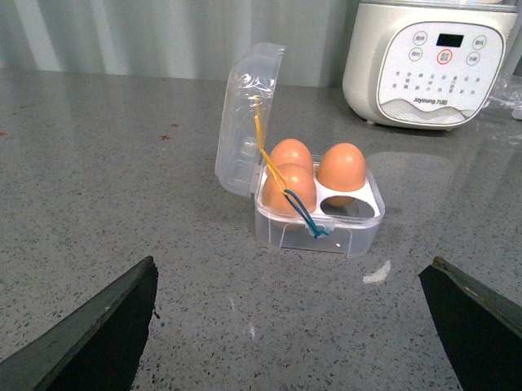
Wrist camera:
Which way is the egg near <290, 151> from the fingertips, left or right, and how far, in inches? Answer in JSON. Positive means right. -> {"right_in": 0.6}
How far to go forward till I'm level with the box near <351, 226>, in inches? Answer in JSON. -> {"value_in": 4.5}
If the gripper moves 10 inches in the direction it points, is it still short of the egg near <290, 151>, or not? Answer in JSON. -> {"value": false}
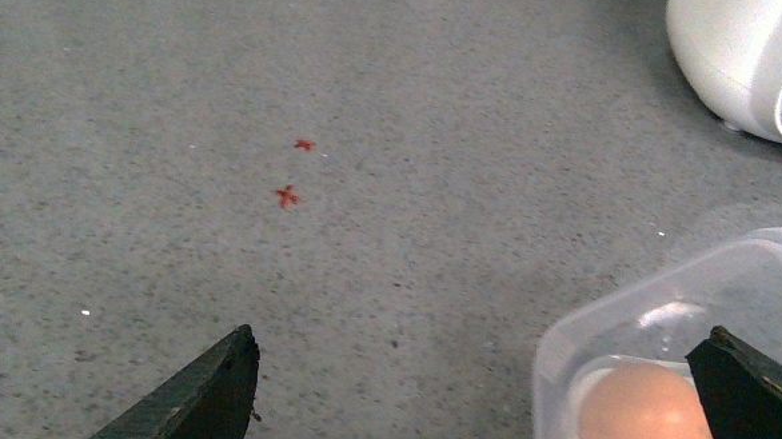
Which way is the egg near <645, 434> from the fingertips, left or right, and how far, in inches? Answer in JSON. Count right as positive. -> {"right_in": 2.3}
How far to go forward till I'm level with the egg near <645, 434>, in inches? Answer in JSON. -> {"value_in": 1.2}
